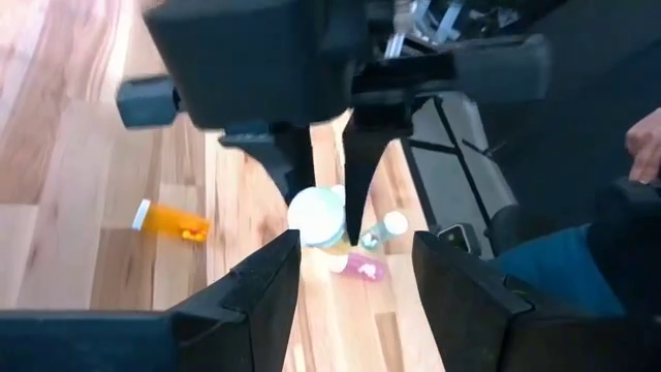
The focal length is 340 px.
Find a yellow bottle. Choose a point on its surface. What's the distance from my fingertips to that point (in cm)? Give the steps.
Where the fingertips would meet: pixel (363, 247), depth ≈ 11.0 cm
Yellow bottle: pixel (159, 218), depth ≈ 30.4 cm
Ahead = object depth − fingertip depth = 30.4 − 11.0 = 19.4 cm
Right of the fingertips ≈ -16.8 cm
Down from the fingertips ≈ 0.8 cm
Straight-line distance = √(ahead² + right² + down²) = √(19.4² + (-16.8)² + 0.8²) = 25.7 cm
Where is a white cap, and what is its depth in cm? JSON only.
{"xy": [396, 222], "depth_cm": 37.6}
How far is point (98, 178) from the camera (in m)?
0.306
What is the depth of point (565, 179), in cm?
172.7
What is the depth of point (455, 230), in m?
0.456
